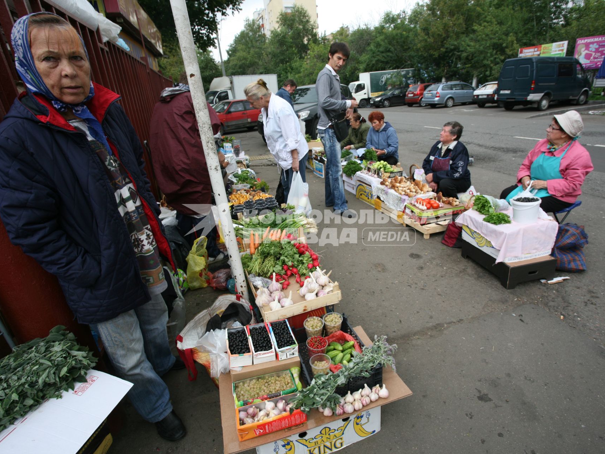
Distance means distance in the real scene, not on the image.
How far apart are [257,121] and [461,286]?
12.7 metres

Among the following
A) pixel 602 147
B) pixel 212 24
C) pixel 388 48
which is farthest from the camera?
pixel 388 48

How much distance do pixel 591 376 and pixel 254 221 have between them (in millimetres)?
3358

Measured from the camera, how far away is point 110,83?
4.05m

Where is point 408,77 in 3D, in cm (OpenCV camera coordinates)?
(965, -1352, 3066)

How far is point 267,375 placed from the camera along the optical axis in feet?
7.85

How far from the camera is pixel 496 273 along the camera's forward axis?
373cm

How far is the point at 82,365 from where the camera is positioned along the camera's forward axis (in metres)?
1.90

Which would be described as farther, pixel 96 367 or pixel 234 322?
pixel 234 322

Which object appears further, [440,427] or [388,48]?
[388,48]

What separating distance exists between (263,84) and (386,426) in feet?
13.1

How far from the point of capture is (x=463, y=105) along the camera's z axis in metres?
22.8

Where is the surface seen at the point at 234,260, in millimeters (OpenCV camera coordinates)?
(-602, 303, 3104)

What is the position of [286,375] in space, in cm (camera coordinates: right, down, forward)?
(-11, 103, 240)

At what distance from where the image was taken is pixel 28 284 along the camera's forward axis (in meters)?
1.95

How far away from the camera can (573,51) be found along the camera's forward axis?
23.4 metres

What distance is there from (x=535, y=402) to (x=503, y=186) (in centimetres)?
523

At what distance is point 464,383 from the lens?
256 centimetres

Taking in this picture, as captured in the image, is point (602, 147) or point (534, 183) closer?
point (534, 183)

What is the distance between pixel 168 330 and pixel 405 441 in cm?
228

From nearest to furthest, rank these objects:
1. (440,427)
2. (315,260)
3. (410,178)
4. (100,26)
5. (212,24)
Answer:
(440,427) → (315,260) → (100,26) → (410,178) → (212,24)

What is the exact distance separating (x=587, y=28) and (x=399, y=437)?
30.7 meters

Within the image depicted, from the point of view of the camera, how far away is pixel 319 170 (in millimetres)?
8239
